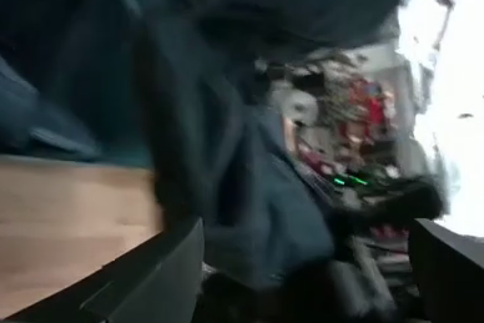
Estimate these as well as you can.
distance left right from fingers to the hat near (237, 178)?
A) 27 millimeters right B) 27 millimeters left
B
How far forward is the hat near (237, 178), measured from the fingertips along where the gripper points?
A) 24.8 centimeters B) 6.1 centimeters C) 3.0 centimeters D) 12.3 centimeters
B
